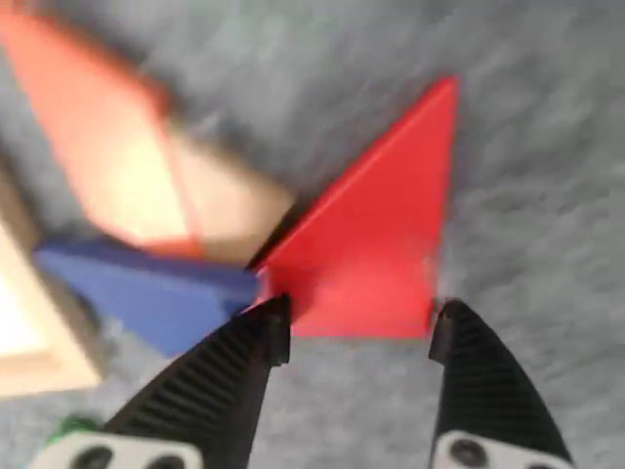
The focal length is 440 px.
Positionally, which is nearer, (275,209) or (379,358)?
(275,209)

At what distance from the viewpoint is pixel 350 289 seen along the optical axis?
0.391 feet

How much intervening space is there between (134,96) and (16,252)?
0.06 m

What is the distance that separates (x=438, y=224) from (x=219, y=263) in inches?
2.23

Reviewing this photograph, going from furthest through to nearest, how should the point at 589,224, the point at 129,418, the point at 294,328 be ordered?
the point at 294,328 → the point at 589,224 → the point at 129,418

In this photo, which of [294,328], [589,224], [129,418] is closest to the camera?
[129,418]

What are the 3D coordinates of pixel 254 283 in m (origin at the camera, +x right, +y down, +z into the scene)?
(-0.013, 0.014, 0.111)

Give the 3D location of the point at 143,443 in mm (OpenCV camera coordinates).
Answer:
(-27, 35, 73)

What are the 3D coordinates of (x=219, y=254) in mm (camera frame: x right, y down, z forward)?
(-23, 7, 116)

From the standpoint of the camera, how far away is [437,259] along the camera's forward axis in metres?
0.11

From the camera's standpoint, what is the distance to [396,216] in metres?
0.10

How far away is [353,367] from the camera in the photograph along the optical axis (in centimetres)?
13.6

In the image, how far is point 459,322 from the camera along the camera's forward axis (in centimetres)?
10.7

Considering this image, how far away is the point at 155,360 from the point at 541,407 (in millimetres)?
108

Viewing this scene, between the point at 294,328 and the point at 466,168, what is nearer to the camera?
the point at 466,168

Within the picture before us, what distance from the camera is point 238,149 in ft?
0.33

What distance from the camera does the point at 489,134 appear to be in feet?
0.31

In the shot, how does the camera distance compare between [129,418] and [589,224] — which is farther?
[589,224]

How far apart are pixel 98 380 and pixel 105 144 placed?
0.271ft

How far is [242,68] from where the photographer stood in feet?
0.29

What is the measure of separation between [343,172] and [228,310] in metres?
0.05

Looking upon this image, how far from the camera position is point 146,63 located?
91 millimetres

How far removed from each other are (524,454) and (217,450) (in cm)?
5.0
